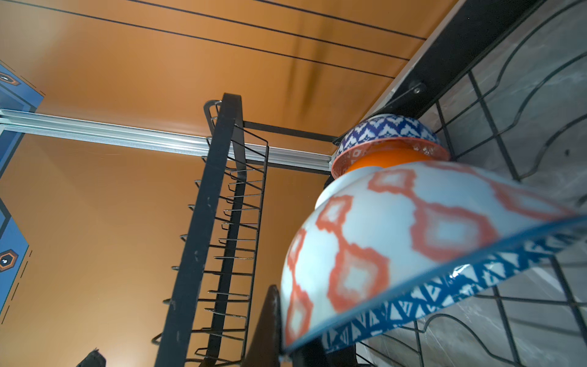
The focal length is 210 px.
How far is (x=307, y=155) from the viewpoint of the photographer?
2.191ft

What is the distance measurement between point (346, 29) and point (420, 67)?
0.160m

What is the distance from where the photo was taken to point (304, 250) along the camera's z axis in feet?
0.230

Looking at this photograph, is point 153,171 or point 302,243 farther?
point 153,171

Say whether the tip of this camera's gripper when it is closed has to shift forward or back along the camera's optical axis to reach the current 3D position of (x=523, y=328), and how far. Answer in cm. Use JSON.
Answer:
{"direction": "forward", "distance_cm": 5.4}

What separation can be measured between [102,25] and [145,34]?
0.063 m

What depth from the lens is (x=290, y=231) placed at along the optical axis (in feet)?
2.031

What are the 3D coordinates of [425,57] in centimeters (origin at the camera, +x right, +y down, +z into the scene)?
(12.5, -10.1, 18.5)

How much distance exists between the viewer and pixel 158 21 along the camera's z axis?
1.031 feet

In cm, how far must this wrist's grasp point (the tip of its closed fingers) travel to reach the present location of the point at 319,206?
4.4

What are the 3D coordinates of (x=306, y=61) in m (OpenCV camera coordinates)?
(0.035, -0.190, 0.359)

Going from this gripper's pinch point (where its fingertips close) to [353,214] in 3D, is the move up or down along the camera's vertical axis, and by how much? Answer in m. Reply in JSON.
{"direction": "up", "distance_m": 0.040}

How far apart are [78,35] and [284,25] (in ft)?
1.152

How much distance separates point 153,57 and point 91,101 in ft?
0.903

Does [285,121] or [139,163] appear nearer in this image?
[285,121]

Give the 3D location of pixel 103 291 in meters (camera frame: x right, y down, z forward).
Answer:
(-0.448, 0.262, 0.505)

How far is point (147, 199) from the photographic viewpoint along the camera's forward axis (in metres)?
0.583

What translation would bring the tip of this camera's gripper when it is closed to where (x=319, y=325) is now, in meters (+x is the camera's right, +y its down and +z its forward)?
(0.010, -0.014, -0.040)

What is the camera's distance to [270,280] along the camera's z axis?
57.1 centimetres

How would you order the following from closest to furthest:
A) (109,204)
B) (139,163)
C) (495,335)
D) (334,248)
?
(334,248), (495,335), (109,204), (139,163)

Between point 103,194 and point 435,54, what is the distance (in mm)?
761

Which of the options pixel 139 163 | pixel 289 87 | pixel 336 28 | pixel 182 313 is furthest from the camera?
pixel 139 163

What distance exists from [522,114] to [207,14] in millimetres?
370

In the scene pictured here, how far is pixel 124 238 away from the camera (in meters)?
0.547

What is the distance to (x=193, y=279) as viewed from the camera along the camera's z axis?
0.479 feet

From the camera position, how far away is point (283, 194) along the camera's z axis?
651 mm
